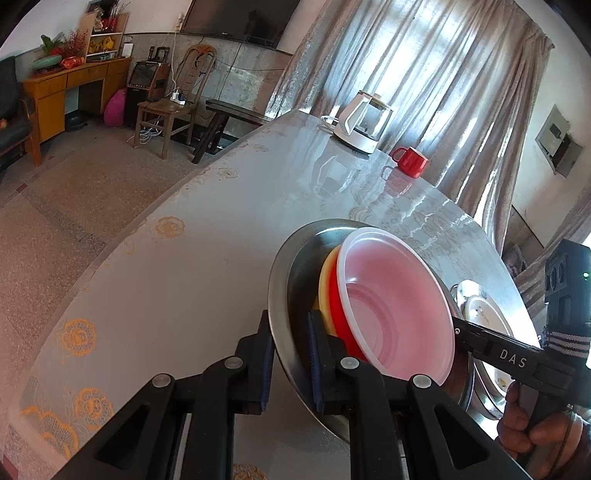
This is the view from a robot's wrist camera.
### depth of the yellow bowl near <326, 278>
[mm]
Roughly 125 mm.

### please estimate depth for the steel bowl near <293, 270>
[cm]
Roughly 13 cm.

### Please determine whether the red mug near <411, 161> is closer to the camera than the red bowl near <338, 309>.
No.

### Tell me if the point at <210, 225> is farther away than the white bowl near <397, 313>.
Yes.

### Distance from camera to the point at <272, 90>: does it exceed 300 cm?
No.

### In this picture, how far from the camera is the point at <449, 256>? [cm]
Roughly 40 cm.

